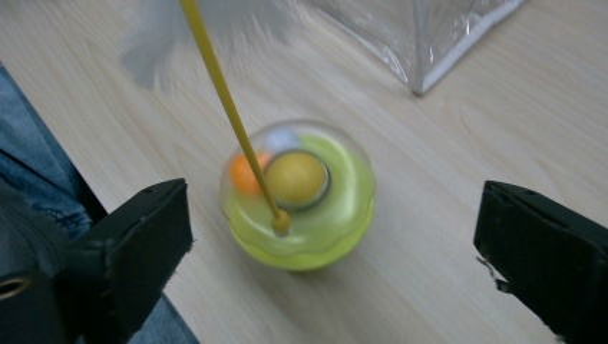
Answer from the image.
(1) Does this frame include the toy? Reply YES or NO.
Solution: YES
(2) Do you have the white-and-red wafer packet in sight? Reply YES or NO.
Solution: NO
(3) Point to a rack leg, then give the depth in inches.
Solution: rack leg not visible
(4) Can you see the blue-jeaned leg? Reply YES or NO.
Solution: YES
